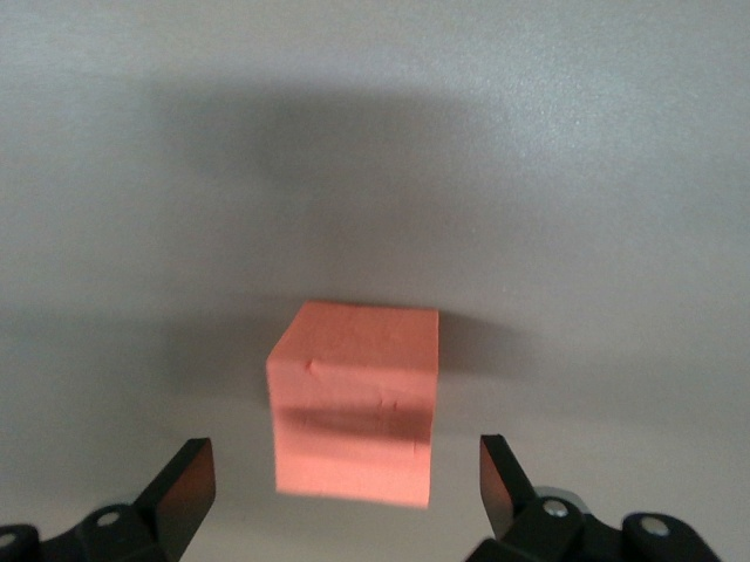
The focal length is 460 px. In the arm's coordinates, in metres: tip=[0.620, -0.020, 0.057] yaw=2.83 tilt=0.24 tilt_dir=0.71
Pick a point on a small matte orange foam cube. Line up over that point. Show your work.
Small matte orange foam cube: at (353, 369)
Going straight down, the gripper lands at: (352, 430)
Gap right in the picture ≈ 0.001 m
Gap up in the picture ≈ 0.026 m
Picture right, in the arm's axes = (cos(yaw), sin(yaw)) = (cos(2.83), sin(2.83)) = (-0.952, 0.307)
Picture up, in the arm's axes = (-sin(yaw), cos(yaw)) = (-0.307, -0.952)
Move = gap right × picture right + gap up × picture up = 0.001 × (-0.952, 0.307) + 0.026 × (-0.307, -0.952) = (-0.009, -0.024) m
New position = tip + move = (0.620, -0.020) + (-0.009, -0.024) = (0.611, -0.044) m
Distance to move = √((-0.009)² + (-0.024)²) = 0.026 m
Lined up before moving (within 0.02 m)? 0.026 ≥ 0.02, so no
